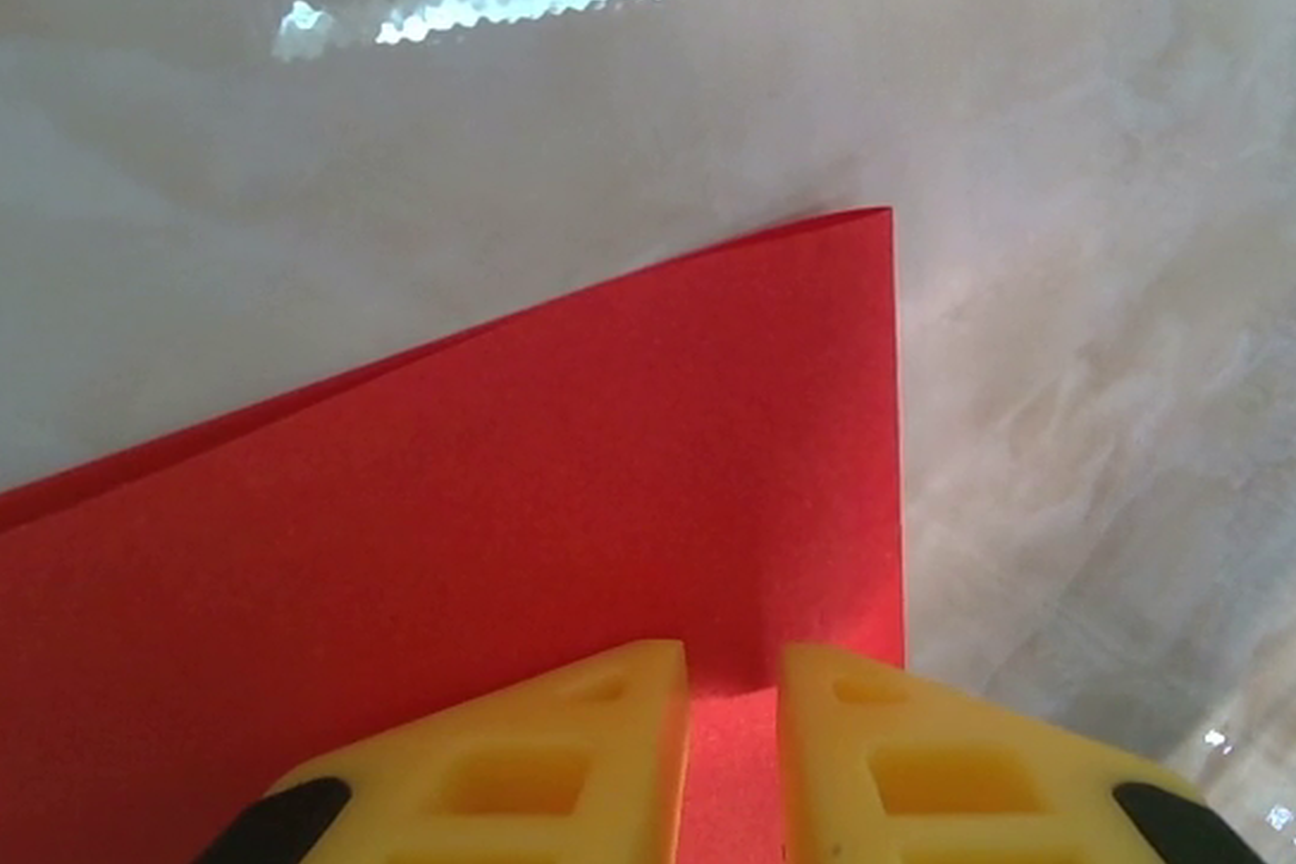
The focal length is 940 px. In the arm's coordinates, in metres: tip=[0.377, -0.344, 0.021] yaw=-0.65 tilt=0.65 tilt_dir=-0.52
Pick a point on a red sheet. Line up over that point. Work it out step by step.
Red sheet: pixel (650, 454)
Going straight down, the gripper lands at: (715, 671)
Offset right in the picture ≈ -0.006 m
Offset up in the picture ≈ 0.027 m
Picture right, in the arm's axes = (cos(yaw), sin(yaw)) = (cos(-0.65), sin(-0.65)) = (0.796, -0.605)
Picture up, in the arm's axes = (-sin(yaw), cos(yaw)) = (0.605, 0.796)
Move = offset right × picture right + offset up × picture up = -0.006 × (0.796, -0.605) + 0.027 × (0.605, 0.796) = (0.012, 0.025) m
New position = tip + move = (0.377, -0.344) + (0.012, 0.025) = (0.389, -0.319) m
Length of the move = √(0.012² + 0.025²) = 0.028 m
Lined up to begin with (within 0.02 m)? 0.028 ≥ 0.02, so no
